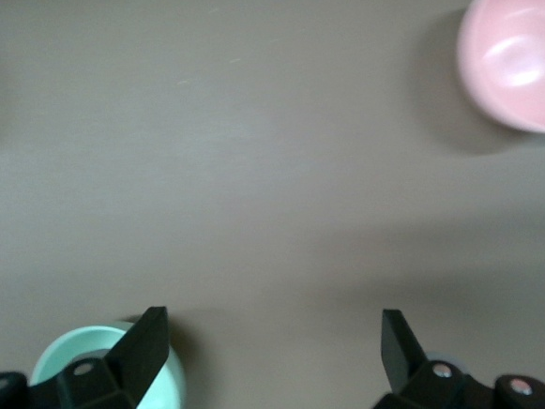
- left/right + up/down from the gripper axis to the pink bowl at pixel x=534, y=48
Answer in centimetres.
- Right: 21.7 centimetres / up: 16.2 centimetres.
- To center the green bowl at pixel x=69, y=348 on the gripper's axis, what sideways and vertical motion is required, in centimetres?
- Left: 19.9 centimetres / down: 10.6 centimetres.
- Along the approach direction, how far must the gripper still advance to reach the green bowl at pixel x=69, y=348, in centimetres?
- 15.2 centimetres.
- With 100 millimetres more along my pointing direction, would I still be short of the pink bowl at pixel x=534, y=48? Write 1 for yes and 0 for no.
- 1
